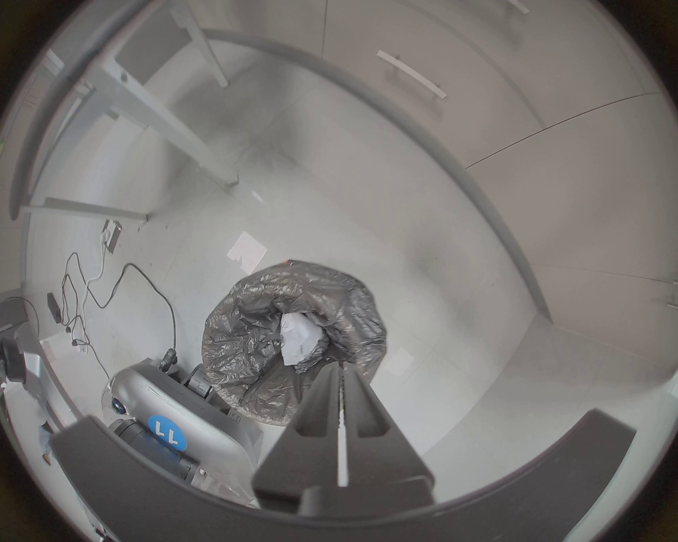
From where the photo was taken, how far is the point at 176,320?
426 millimetres

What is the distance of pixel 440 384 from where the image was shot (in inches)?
21.78

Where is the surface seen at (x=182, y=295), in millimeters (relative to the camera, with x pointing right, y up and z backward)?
(-444, -72, -423)

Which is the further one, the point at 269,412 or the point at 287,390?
the point at 287,390

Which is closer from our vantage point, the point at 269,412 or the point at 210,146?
the point at 269,412

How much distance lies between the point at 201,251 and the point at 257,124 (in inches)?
15.14

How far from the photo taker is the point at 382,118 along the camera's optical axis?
0.44 meters

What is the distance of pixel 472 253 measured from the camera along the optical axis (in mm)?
510

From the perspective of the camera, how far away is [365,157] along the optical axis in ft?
1.46

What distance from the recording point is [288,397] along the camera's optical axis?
0.27 metres

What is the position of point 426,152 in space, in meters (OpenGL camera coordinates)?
(0.264, 0.354, -0.462)

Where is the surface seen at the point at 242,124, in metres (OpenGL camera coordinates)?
(-0.271, 0.414, -0.395)

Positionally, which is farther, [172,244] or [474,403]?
[474,403]

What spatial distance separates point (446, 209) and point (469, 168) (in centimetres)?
15.1

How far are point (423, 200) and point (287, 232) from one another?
383 mm

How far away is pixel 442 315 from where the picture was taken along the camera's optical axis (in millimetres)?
518

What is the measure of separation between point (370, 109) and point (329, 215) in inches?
14.02

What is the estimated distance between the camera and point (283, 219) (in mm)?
438

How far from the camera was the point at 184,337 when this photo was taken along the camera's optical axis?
1.420 feet

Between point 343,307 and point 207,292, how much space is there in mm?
415

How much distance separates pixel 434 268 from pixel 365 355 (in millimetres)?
383

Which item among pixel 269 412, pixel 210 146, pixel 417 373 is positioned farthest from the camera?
pixel 417 373

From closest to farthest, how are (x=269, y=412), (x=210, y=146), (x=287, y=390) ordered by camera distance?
(x=269, y=412) → (x=287, y=390) → (x=210, y=146)
